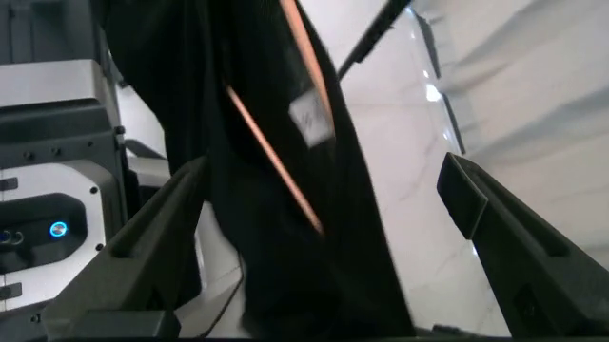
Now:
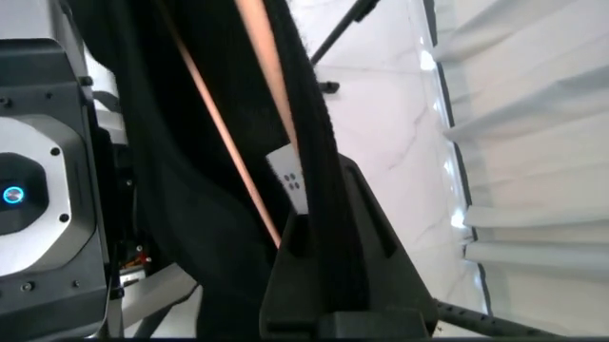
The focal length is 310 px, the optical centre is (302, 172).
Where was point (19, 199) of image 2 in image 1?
[63, 232]
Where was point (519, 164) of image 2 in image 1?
[535, 188]
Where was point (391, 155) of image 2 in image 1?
[404, 185]
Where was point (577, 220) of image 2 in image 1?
[604, 242]
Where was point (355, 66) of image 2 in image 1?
[362, 103]
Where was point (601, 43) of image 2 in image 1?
[599, 65]
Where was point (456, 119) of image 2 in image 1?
[466, 146]
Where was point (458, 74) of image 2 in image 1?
[464, 103]
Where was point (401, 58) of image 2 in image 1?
[406, 92]
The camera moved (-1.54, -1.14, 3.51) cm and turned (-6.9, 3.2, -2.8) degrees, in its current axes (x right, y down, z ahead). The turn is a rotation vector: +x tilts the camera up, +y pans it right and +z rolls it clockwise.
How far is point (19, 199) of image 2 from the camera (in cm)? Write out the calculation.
Match in image 1: (63, 232)
Lens distortion: small
Corrected for the turn = (63, 232) rotated by (6.9, -3.2, 2.8) degrees = (36, 183)
Disparity in x = 36 - 19 = 17 px
Pixels from centre = 36 - 302 = -266 px
Depth = (focal length × move right - pixels from centre × move ahead) / disparity = (310 × (-1.54) - (-266) × 3.51) / 17 = (-477.4 - (-933.66)) / 17 = 456.26 / 17 = 26.8 cm
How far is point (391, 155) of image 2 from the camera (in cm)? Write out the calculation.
Match in image 1: (404, 185)
Lens distortion: small
Corrected for the turn = (404, 185) rotated by (6.9, -3.2, 2.8) degrees = (385, 152)
Disparity in x = 385 - 391 = -6 px, too small to triangulate
Depth by eye ≈ 133.0 cm
